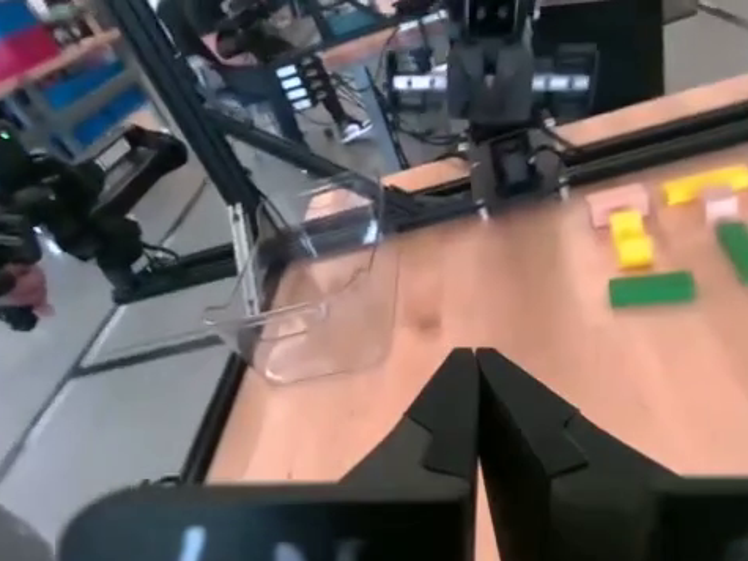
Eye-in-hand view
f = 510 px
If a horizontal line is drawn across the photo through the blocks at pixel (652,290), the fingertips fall below it.
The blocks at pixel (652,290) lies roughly 409 millimetres from the fingertips.
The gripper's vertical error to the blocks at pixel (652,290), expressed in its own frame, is 119 millimetres down.
